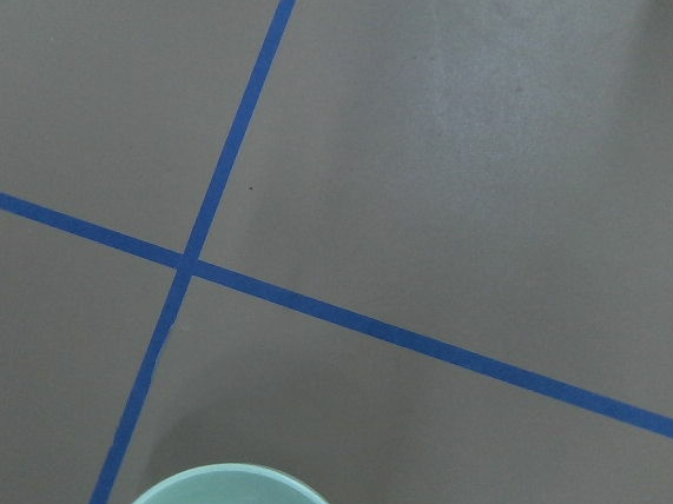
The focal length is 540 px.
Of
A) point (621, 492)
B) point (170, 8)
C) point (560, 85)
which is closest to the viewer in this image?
point (621, 492)

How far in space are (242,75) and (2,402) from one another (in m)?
0.25

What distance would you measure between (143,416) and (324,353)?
11.3cm

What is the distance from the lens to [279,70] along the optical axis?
34.3 cm

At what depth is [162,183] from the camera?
33.7 cm

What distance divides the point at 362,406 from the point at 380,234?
0.10 m

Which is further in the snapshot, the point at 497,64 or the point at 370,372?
the point at 497,64

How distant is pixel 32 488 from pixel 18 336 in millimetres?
90

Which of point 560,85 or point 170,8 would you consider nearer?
point 560,85

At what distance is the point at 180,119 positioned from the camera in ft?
1.12

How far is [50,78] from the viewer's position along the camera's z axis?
1.153 feet

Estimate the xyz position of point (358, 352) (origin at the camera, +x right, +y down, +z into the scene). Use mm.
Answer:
(13, 58, 315)

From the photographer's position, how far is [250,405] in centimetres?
31.4

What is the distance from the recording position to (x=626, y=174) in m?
0.32

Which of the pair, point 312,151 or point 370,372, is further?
point 312,151

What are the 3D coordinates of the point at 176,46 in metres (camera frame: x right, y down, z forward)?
(-0.104, -0.133, 0.349)

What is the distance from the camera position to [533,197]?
0.32 metres

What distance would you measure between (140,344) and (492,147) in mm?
241

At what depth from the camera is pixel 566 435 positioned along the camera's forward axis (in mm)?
303

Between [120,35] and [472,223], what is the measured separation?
0.26m

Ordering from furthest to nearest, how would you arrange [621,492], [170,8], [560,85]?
[170,8] → [560,85] → [621,492]

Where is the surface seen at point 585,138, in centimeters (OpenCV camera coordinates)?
(14.7, -6.7, 32.6)

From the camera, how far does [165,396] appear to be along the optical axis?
318 mm
